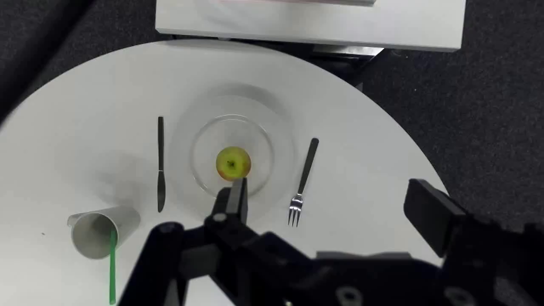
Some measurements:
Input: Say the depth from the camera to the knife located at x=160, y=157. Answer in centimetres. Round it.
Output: roughly 62 centimetres
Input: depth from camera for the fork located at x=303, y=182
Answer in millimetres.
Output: roughly 604 millimetres
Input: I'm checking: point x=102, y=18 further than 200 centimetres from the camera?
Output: no
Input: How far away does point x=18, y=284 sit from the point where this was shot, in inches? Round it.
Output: roughly 25 inches
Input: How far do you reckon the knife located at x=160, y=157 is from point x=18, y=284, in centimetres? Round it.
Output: roughly 42 centimetres
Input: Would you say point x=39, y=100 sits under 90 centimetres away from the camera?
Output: yes
